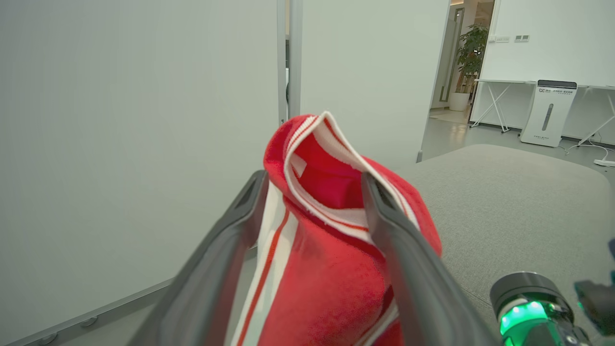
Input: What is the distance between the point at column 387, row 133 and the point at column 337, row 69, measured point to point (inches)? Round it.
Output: 17 inches
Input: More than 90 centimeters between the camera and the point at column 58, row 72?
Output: nope
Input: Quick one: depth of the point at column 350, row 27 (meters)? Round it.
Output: 0.79 meters
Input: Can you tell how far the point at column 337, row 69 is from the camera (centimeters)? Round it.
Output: 82 centimeters
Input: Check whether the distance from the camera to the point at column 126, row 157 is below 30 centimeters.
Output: nope
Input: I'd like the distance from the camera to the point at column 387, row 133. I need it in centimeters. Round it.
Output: 111 centimeters
